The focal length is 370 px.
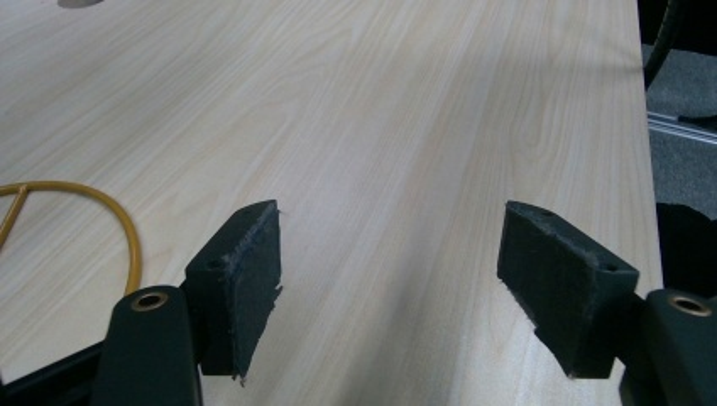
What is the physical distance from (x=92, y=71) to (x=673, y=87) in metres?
1.76

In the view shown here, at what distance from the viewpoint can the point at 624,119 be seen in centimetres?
25.1

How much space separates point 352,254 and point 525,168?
12.1cm

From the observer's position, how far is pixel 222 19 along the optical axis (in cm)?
34.0

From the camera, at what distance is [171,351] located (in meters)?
0.06

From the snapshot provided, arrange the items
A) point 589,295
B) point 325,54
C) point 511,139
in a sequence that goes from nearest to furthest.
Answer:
point 589,295, point 511,139, point 325,54

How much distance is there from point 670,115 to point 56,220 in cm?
164.5

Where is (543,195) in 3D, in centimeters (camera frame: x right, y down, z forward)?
(10.7, -0.5, 21.3)

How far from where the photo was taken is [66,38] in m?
0.33

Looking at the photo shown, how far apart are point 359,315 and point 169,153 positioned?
0.16m

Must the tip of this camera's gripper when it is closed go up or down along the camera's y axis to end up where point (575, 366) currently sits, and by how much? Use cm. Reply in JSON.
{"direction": "down", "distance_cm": 2.5}

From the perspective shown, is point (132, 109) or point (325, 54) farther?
point (325, 54)

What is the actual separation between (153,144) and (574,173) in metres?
0.27

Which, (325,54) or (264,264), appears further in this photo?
(325,54)

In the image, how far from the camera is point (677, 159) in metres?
1.12

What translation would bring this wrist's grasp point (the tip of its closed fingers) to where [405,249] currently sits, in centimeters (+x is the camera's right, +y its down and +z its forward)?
(1.5, 1.7, 7.9)

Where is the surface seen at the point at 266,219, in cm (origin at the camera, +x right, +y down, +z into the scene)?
(-2.4, 0.4, 9.4)

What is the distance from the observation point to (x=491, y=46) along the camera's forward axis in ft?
1.01

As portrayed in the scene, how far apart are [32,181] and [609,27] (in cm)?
45.4

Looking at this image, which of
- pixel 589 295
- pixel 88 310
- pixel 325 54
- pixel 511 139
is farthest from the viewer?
pixel 325 54

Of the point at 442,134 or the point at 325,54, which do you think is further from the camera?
the point at 325,54

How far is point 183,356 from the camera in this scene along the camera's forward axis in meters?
0.06

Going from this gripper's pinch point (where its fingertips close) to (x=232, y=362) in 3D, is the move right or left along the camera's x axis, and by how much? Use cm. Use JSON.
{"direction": "left", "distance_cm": 3.5}

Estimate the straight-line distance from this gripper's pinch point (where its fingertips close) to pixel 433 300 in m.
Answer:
0.08

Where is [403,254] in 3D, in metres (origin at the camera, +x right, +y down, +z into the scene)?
(0.023, 0.027, 0.191)

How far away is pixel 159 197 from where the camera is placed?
0.21m

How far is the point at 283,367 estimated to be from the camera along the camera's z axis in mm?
158
